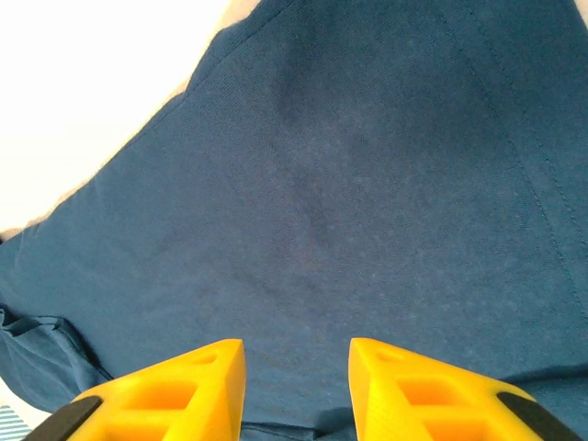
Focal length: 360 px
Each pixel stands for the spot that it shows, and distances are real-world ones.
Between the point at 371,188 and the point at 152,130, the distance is 10.6 centimetres.
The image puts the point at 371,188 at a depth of 13.5 centimetres.
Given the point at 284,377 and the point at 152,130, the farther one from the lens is the point at 284,377.
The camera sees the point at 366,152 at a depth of 13.0 centimetres.
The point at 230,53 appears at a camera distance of 13.4 centimetres.
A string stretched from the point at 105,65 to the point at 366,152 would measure 12.6 centimetres.
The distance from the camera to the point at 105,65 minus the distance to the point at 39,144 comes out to -5.2 centimetres.
